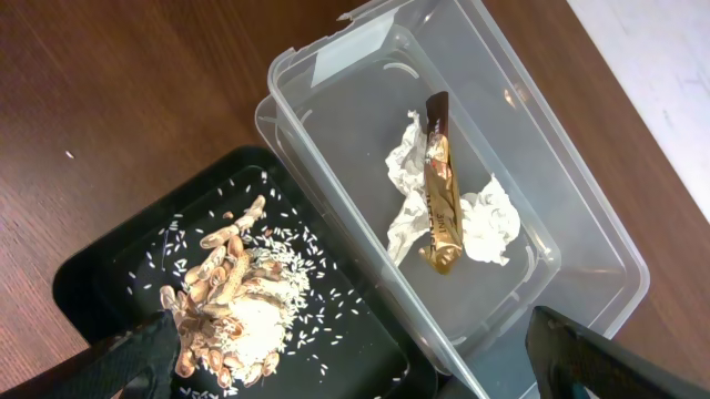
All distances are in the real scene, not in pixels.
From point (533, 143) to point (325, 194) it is 19.5 cm.
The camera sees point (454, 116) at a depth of 38.3 cm.
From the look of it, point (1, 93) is 28.5 cm from the camera.
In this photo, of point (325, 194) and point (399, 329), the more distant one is point (399, 329).
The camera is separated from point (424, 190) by 34.1 cm.
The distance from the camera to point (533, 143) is 32.8 cm.
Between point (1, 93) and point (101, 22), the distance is 9.6 cm.
